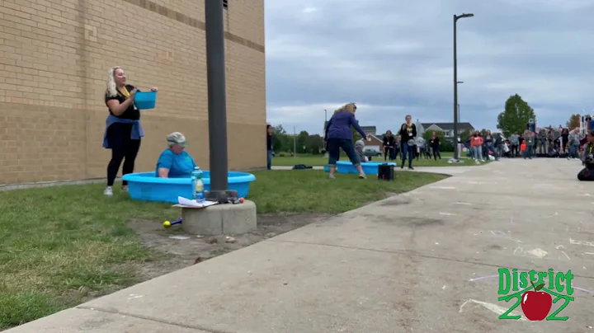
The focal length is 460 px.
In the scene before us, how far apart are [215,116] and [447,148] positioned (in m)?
76.5

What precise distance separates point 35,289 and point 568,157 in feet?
81.6

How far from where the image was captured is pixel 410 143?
14891mm

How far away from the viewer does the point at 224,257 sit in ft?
12.7

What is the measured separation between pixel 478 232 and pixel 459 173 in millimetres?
9031

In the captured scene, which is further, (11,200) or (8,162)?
(8,162)

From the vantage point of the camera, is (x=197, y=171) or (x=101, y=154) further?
(x=101, y=154)

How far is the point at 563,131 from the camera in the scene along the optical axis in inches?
1022

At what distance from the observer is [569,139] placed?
896 inches

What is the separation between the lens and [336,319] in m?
2.60

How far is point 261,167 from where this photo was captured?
1712 cm

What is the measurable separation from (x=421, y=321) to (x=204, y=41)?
498 inches

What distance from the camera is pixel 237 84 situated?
15547 mm

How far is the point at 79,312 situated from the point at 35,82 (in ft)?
25.7

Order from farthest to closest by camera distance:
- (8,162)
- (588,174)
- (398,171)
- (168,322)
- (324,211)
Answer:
(398,171) → (588,174) → (8,162) → (324,211) → (168,322)

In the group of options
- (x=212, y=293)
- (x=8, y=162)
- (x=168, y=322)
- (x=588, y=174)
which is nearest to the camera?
(x=168, y=322)

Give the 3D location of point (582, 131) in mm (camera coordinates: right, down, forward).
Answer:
(17396, -2134, 28281)

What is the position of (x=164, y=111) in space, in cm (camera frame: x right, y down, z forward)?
(-356, -148, 1250)

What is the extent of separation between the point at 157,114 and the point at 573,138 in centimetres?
1938

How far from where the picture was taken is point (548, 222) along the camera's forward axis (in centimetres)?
541

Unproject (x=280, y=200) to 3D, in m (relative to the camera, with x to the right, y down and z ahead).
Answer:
(-0.25, 0.52, 7.09)

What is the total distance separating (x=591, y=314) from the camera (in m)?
2.67

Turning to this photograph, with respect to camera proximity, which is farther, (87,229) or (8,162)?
(8,162)
